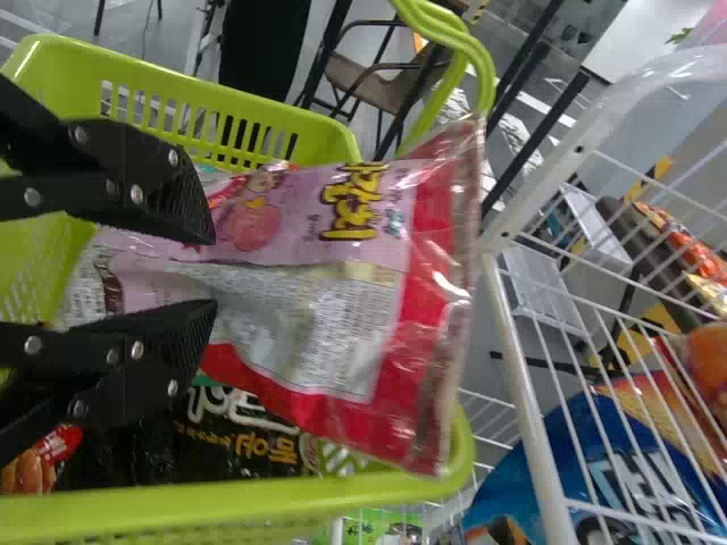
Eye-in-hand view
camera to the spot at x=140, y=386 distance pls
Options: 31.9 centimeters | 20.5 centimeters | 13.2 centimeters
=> 13.2 centimeters
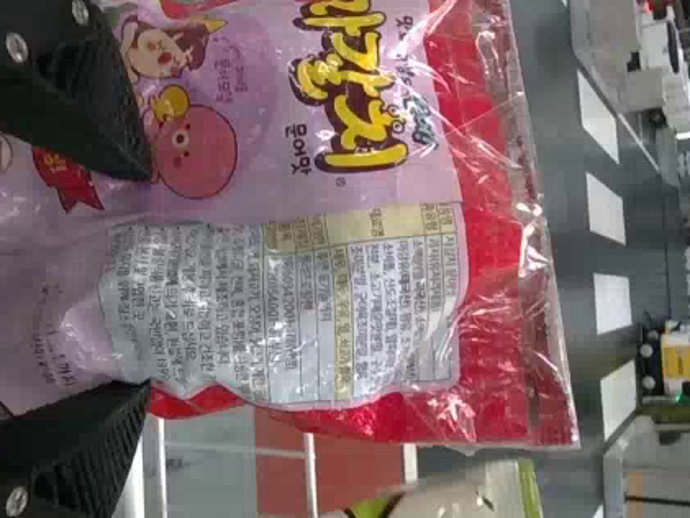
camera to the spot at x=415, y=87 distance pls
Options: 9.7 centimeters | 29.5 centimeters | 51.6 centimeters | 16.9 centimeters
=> 16.9 centimeters
